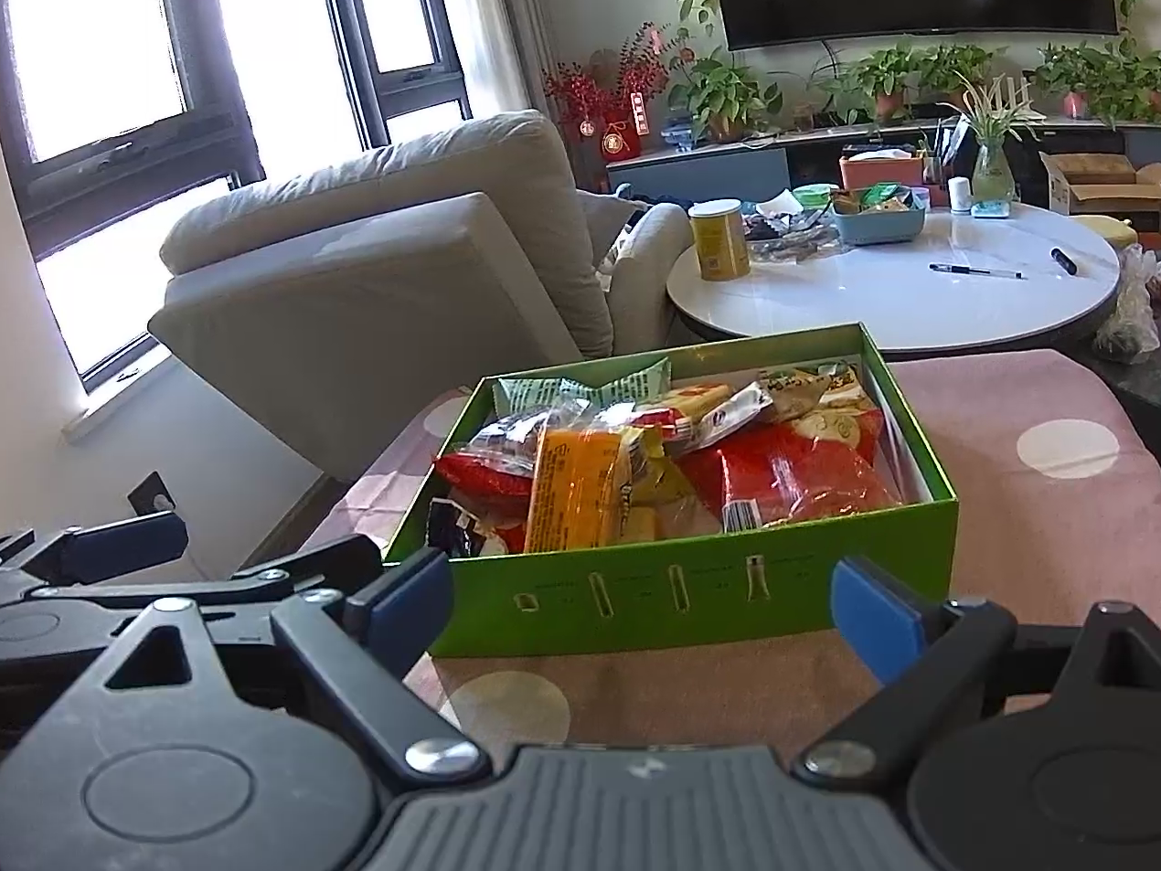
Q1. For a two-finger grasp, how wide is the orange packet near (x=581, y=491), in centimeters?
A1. Approximately 4.7 cm

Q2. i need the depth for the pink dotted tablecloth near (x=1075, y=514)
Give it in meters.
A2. Approximately 0.325 m

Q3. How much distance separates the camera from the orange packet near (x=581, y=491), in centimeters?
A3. Approximately 31.7 cm

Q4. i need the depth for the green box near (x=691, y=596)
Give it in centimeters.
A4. Approximately 30.2 cm

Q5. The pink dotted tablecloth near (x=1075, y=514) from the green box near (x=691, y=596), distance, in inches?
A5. Approximately 8.9 in

